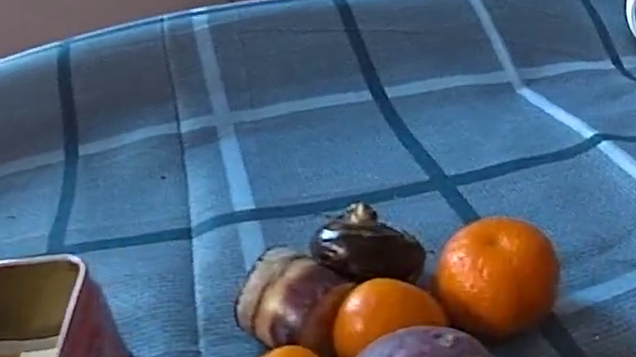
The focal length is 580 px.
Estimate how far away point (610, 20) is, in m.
0.402
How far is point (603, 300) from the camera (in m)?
0.210
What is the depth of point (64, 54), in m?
0.395
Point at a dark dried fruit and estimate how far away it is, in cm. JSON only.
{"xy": [358, 247], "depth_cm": 21.7}
